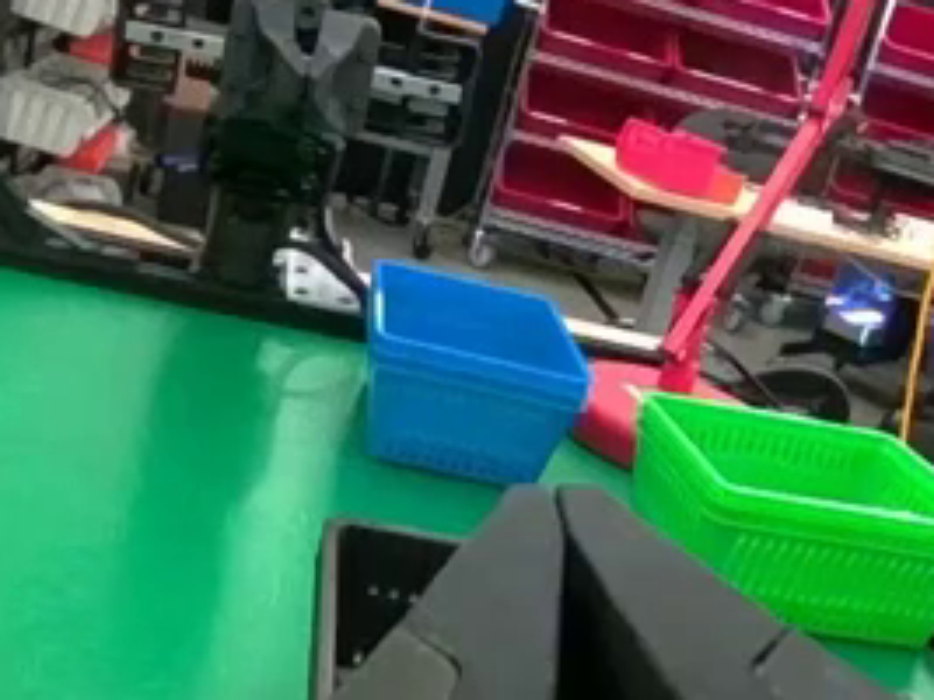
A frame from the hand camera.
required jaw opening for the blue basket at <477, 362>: 11 cm.
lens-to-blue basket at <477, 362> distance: 56 cm.
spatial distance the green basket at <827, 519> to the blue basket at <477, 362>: 18 cm.
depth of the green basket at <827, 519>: 49 cm.
